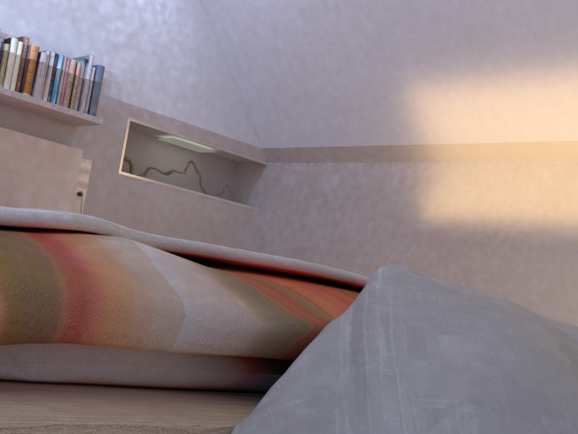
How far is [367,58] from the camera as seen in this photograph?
12.7 feet

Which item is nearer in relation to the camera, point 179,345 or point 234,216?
point 179,345

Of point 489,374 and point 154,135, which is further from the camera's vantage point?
point 154,135

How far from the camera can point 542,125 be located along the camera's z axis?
137 inches

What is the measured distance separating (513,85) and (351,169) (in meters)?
1.11

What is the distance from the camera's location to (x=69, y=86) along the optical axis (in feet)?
11.9

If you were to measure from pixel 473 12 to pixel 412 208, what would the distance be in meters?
1.02

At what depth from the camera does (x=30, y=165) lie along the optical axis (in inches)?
142

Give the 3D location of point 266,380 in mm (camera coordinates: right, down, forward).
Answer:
(-25, 178, 852)

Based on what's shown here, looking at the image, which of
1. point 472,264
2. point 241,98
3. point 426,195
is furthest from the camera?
point 241,98

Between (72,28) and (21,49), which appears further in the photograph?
(72,28)

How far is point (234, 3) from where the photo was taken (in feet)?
13.9

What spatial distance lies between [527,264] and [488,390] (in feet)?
9.80

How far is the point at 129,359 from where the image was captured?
0.72 metres

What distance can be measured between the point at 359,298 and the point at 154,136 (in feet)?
12.4

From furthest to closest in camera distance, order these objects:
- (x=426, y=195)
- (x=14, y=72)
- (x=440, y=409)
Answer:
1. (x=426, y=195)
2. (x=14, y=72)
3. (x=440, y=409)

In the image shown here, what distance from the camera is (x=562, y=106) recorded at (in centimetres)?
336

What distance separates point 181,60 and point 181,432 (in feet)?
12.7

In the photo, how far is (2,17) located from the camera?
358 cm

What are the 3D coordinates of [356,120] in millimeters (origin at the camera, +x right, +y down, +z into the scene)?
(347, -498, 4140)

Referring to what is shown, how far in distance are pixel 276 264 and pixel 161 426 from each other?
43 cm

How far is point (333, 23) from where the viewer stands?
388 cm

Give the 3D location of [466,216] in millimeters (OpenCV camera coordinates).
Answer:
(832, -2, 3777)
